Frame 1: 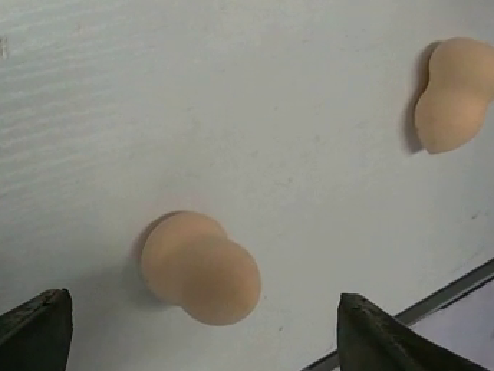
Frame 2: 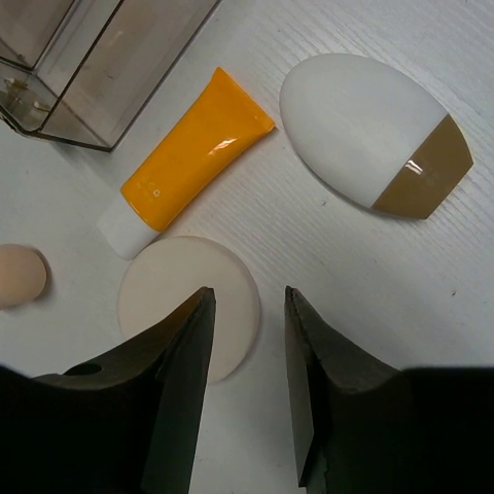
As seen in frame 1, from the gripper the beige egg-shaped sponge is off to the right.
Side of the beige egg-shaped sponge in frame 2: left.
